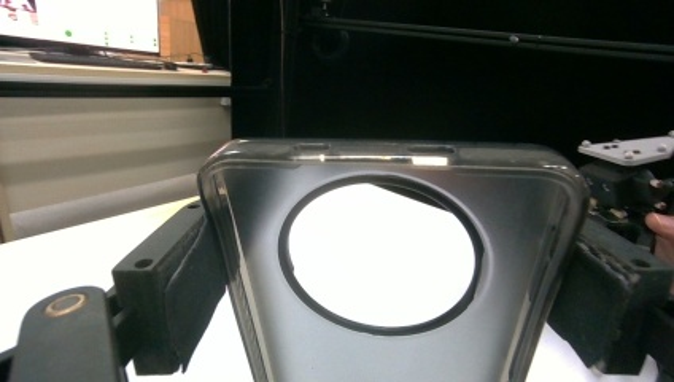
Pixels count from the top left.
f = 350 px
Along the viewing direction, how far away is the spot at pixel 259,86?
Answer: About 1.463 metres.
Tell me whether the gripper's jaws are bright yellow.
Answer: No, they're black.
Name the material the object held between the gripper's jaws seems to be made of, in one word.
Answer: Plastic
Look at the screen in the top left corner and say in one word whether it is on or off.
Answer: On
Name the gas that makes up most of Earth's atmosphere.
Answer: Nitrogen
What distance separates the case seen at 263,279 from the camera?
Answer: About 0.082 metres.
